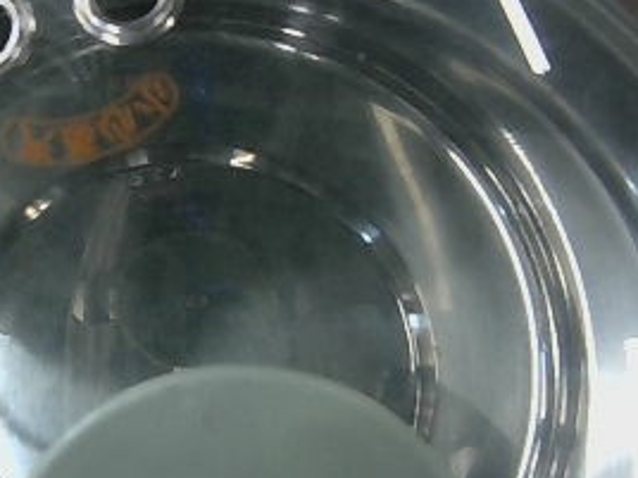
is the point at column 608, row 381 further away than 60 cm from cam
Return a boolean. False
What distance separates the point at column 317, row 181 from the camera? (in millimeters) About 273 mm
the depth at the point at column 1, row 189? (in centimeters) About 25.5 cm
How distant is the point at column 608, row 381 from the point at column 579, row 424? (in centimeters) About 1.4 cm
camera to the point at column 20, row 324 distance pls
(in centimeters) About 26.8 cm
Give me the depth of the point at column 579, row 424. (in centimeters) About 26.5 cm
